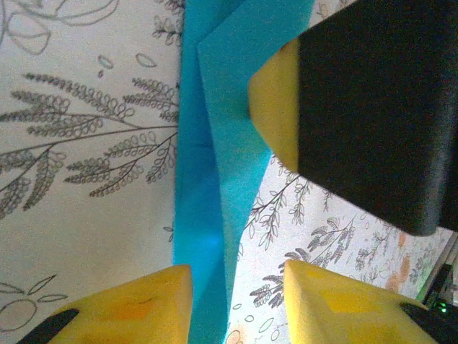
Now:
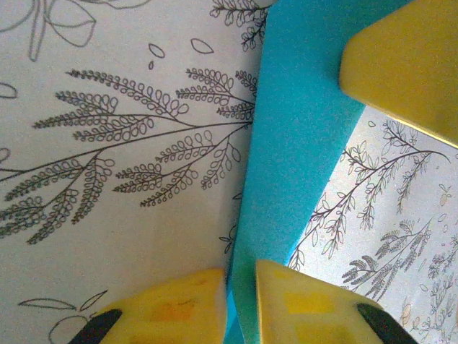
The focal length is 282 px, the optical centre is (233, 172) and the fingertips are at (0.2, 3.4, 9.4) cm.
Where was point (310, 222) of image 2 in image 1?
[248, 216]
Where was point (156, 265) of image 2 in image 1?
[104, 252]
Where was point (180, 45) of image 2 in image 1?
[127, 58]
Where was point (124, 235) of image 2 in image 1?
[74, 222]
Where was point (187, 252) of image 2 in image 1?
[133, 240]
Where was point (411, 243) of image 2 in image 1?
[338, 238]
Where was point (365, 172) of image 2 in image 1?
[293, 174]
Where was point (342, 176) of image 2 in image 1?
[273, 176]
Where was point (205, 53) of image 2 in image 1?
[149, 67]
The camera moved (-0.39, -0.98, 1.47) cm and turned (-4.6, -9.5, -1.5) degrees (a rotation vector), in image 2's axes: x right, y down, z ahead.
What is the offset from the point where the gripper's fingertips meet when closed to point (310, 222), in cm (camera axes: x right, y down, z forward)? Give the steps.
Match in image 1: (248, 216)
Lens distortion: small
Corrected for the turn = (248, 216) rotated by (4.6, 9.5, 1.5) degrees = (295, 195)
Disparity in y = 195 - 222 = -27 px
Pixels from centre = 195 - 172 = 23 px
Depth = (focal length · move down - pixels from centre · move ahead) / disparity = (282 · (-0.98) - 23 · 1.47) / (-27) = (-276.36 - 33.81) / (-27) = -310.17 / (-27) = 11.5 cm
Right of the camera = (x - centre x) · depth / focal length = (310 - 233) · 11.5 / 282 = 3.1 cm
Down from the camera = (y - centre y) · depth / focal length = (222 - 172) · 11.5 / 282 = 2.0 cm
From the fingertips = (right, down, depth) - fingertips = (3.1, 2.0, 11.5) - (0.2, 3.4, 9.4) = (2.9, -1.4, 2.1) cm
Would the fingertips close on that exact spot? no
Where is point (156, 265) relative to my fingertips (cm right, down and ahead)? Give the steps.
Match in image 1: (104, 252)
Lens distortion: small
Corrected for the turn = (104, 252) rotated by (4.6, 9.5, 1.5) degrees = (157, 222)
Disparity in y = 222 - 265 = -43 px
Pixels from centre = 222 - 172 = 50 px
Depth = (focal length · move down - pixels from centre · move ahead) / disparity = (282 · (-0.98) - 50 · 1.47) / (-43) = (-276.36 - 73.5) / (-43) = -349.86 / (-43) = 8.1 cm
Right of the camera = (x - centre x) · depth / focal length = (156 - 233) · 8.1 / 282 = -2.2 cm
Down from the camera = (y - centre y) · depth / focal length = (265 - 172) · 8.1 / 282 = 2.7 cm
From the fingertips = (right, down, depth) - fingertips = (-2.2, 2.7, 8.1) - (0.2, 3.4, 9.4) = (-2.4, -0.7, -1.3) cm
Would the fingertips close on that exact spot? maybe
